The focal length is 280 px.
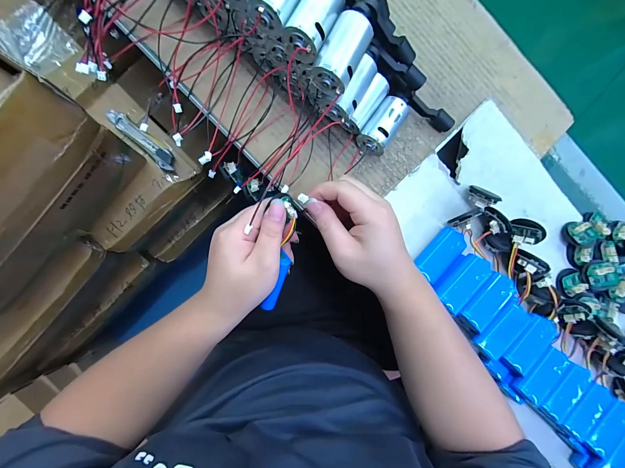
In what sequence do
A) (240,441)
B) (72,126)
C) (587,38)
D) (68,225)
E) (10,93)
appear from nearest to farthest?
(240,441)
(10,93)
(72,126)
(68,225)
(587,38)

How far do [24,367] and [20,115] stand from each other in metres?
0.63

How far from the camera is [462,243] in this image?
1.083ft

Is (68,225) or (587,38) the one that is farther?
(587,38)

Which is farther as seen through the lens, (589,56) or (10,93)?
(589,56)

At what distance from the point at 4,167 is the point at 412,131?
18.31 inches

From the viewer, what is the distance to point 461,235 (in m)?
0.33

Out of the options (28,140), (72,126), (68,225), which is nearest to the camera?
(28,140)

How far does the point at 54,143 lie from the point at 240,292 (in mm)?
307

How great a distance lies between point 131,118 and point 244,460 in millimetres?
582

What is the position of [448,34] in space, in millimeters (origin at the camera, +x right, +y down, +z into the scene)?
(173, -255, 357)

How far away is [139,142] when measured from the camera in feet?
1.74

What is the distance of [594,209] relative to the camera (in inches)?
15.01

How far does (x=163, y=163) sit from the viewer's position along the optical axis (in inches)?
21.15

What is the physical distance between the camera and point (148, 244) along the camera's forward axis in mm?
705

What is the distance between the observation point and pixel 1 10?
1.684 feet

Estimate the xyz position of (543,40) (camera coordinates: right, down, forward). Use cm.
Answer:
(50.0, -41.9, 60.6)

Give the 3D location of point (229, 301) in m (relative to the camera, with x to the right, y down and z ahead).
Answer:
(-0.074, 0.060, 0.248)

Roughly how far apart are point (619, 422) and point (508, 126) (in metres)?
0.39

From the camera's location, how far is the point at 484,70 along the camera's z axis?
363mm

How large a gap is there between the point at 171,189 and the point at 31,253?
227 millimetres

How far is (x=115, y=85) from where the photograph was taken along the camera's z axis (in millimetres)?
533

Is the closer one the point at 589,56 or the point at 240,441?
the point at 240,441
